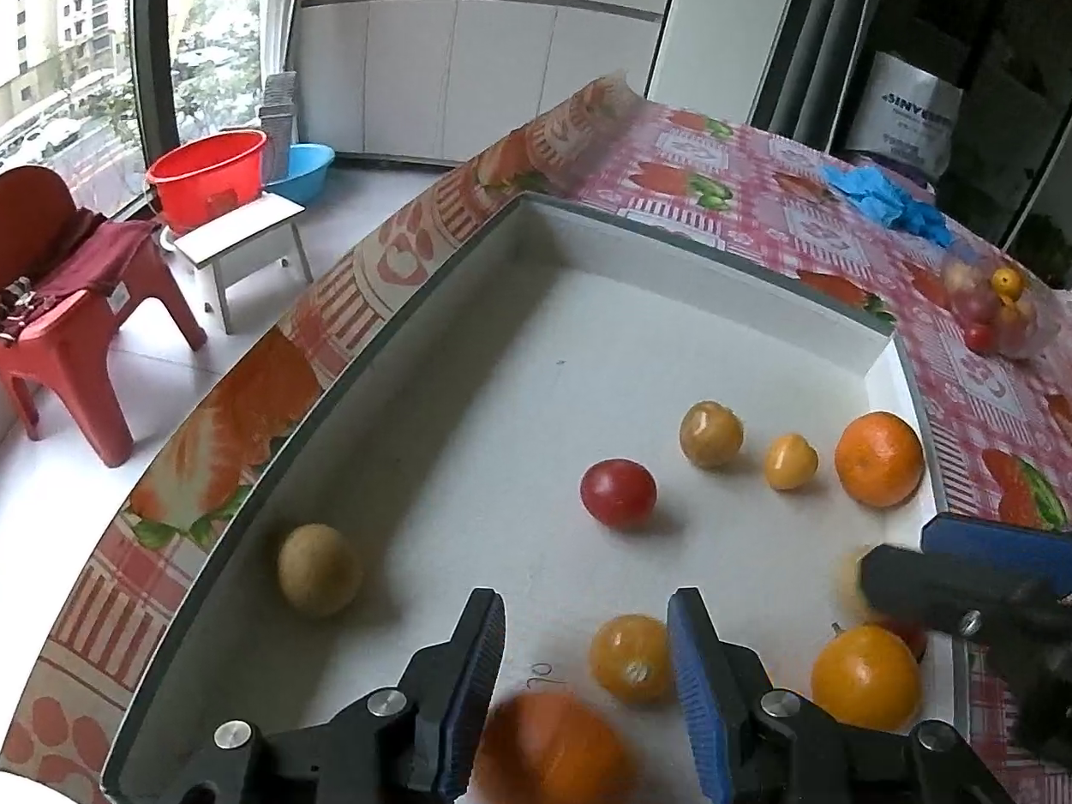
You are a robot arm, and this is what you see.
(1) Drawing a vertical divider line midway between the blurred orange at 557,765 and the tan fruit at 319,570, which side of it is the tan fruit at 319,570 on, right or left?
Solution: Left
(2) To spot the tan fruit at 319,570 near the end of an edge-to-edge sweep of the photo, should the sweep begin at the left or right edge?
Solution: Right
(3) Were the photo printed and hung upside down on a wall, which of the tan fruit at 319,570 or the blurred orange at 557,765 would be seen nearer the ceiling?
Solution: The blurred orange
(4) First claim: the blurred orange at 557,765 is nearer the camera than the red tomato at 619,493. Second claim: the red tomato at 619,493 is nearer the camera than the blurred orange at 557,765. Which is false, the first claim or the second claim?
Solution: The second claim
